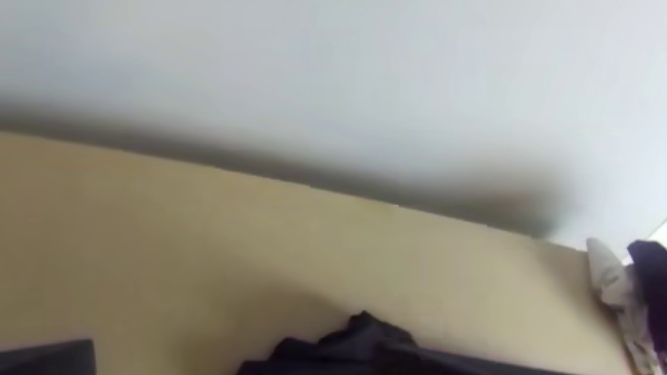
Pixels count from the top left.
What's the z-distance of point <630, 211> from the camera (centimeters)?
96.2cm

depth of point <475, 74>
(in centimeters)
62.8cm

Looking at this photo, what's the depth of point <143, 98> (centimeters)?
55.9cm

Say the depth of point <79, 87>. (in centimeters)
52.4cm

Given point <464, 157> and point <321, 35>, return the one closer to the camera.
point <321, 35>

